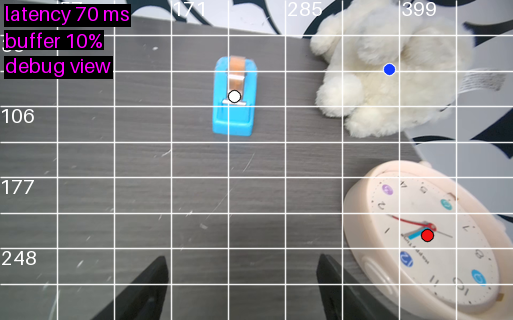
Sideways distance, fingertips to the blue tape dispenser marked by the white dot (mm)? Left: 18mm
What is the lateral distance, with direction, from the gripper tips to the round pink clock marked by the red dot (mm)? Right: 148mm
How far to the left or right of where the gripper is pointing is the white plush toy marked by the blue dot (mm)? Right: 158mm
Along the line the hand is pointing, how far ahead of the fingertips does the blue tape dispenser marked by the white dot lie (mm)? 164mm
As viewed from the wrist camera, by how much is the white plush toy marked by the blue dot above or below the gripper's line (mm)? Up: 84mm
